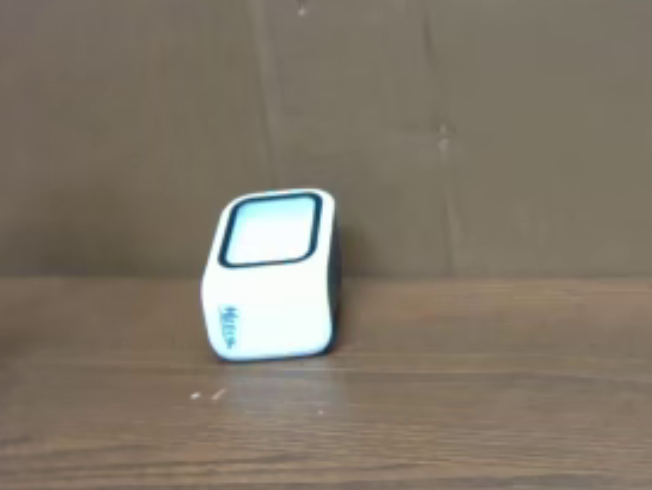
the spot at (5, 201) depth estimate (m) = 0.804
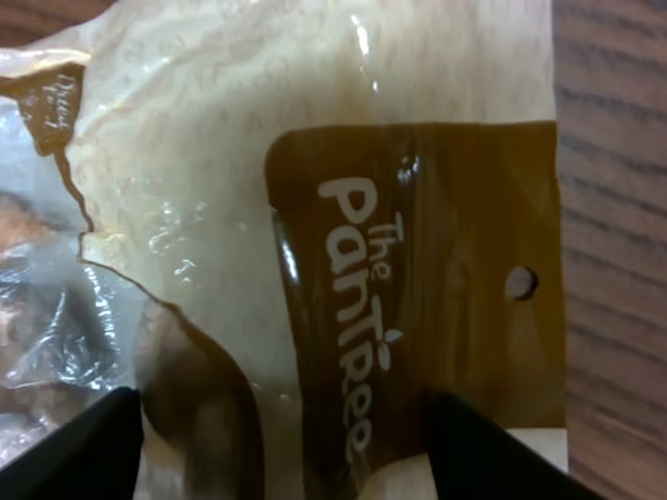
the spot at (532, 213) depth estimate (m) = 0.102
